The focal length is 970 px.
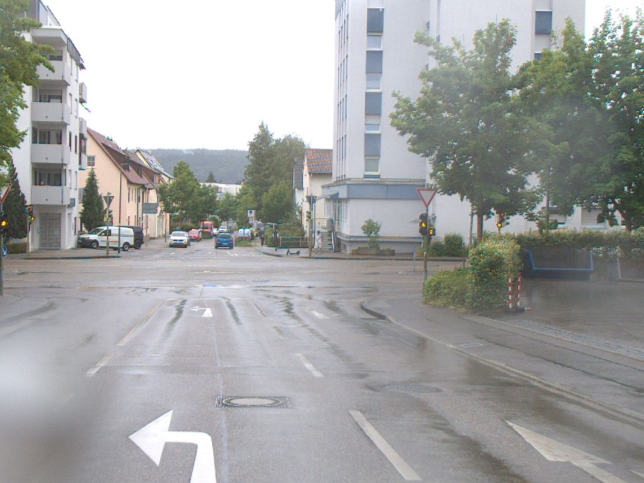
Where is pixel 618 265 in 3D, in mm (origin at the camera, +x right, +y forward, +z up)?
(9699, 32656, -762)

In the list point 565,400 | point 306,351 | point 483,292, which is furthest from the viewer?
point 483,292

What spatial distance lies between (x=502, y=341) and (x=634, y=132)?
23.7m

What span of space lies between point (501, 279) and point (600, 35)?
57.1ft

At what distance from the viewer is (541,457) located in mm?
7751

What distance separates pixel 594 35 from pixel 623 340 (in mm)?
22718

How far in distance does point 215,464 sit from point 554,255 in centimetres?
2983

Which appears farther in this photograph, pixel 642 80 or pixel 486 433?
pixel 642 80

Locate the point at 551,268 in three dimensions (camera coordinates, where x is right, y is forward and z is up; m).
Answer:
(7.31, 31.66, -0.83)

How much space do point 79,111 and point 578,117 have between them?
48770mm

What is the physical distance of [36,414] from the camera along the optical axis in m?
8.88

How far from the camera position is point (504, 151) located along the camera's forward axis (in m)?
32.2

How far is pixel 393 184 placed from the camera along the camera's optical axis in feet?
226

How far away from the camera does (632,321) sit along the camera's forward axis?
68.2 ft

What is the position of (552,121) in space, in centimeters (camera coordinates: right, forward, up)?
(904, 3919, 451)

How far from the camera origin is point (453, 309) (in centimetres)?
2510

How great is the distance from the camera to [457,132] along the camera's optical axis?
33003 millimetres

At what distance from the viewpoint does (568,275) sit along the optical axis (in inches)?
1248

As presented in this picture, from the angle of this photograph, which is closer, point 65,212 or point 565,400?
point 565,400

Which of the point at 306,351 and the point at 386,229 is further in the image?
the point at 386,229

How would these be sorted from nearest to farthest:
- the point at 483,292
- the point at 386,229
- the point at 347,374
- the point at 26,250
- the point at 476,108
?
the point at 347,374
the point at 483,292
the point at 476,108
the point at 26,250
the point at 386,229

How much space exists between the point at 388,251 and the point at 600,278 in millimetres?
34483

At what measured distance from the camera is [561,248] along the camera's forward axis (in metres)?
35.2
